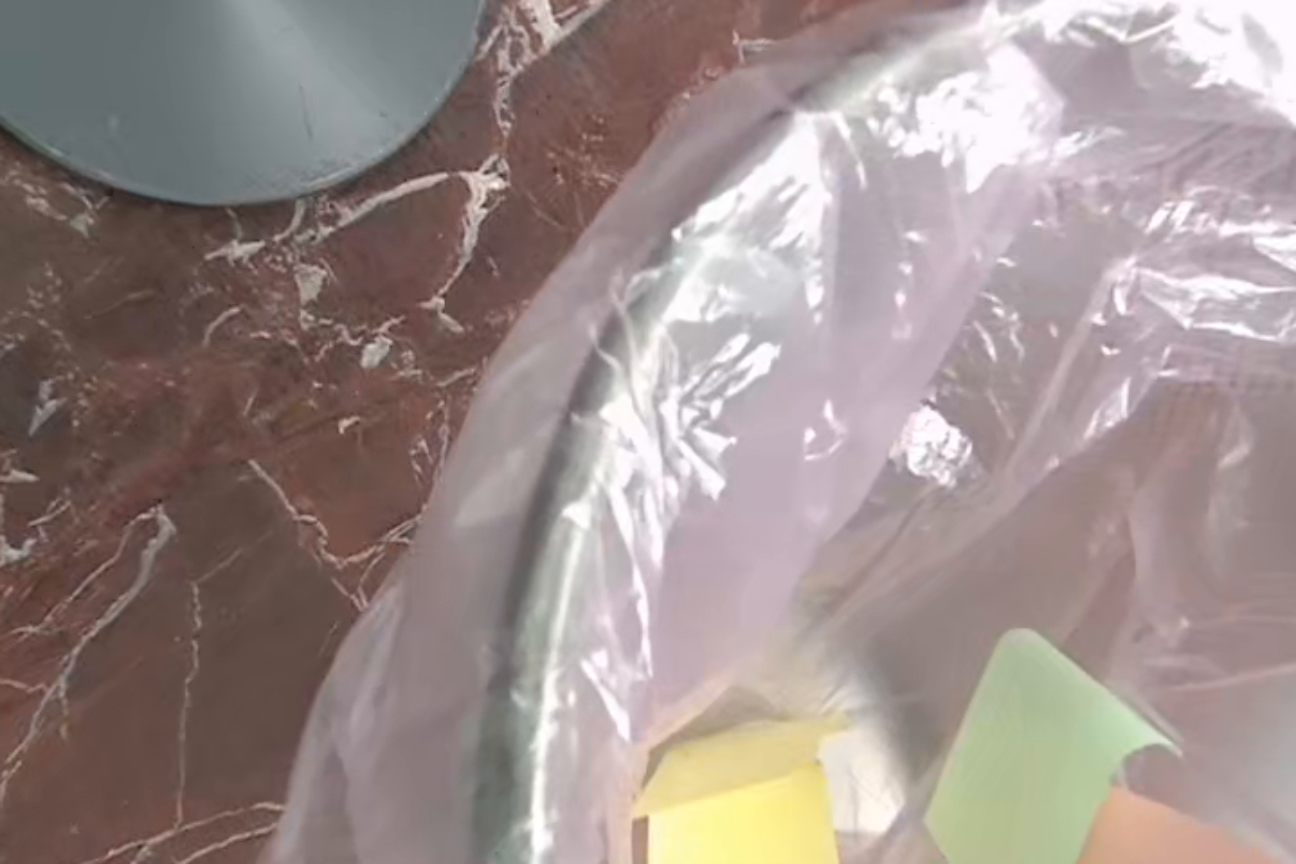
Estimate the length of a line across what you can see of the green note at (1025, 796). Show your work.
Physical span ≈ 4.1 cm
Edges: (951, 749), (1086, 834)
Span in pixels = sqrt((1086 - 951)^2 + (834 - 749)^2) = 160 px
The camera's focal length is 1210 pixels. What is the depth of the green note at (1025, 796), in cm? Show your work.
Depth = focal length * physical span / span in pixels = 1210 * 4.1 / 160 = 31.0 cm
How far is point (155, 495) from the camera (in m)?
0.383
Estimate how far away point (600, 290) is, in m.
0.139
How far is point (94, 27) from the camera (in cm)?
40.5
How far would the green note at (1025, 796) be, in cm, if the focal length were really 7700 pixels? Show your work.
Depth = focal length * physical span / span in pixels = 7700 * 4.1 / 160 = 197.3 cm
